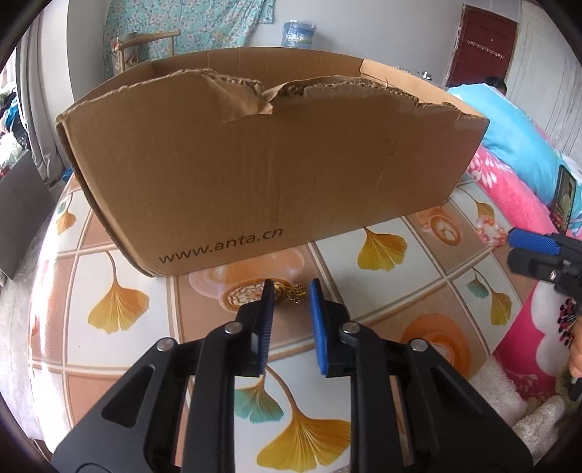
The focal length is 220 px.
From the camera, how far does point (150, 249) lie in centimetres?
10.3

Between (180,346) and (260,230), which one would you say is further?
(260,230)

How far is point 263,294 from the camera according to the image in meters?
0.102

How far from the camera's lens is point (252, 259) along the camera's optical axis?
5.64 inches

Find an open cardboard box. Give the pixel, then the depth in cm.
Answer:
[262, 174], 9.4 cm

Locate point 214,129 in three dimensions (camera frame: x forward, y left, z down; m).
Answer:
(0.070, 0.028, -0.036)

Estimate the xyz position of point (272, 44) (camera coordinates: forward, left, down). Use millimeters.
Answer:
(1320, 155, -1489)

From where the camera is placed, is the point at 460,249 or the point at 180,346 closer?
the point at 180,346

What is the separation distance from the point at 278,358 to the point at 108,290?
12.1 centimetres

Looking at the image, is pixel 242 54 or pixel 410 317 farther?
pixel 242 54

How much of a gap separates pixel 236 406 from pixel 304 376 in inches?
1.54

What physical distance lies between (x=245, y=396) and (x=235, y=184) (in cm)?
10.3

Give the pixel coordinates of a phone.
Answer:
(565,203)

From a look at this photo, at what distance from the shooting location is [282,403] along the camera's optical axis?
0.088 m

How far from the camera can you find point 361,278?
0.466ft

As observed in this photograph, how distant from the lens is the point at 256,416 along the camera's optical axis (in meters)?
0.081

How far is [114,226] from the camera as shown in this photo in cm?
8.3

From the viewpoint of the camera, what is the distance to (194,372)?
0.063 meters

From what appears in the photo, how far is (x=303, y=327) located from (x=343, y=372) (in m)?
0.053
